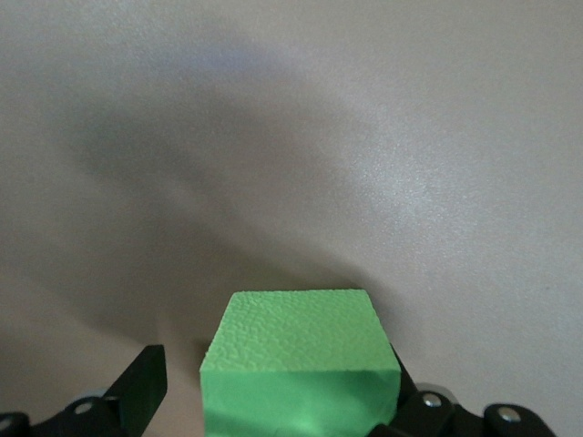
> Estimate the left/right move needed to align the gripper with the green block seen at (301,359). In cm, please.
right by 1.3 centimetres
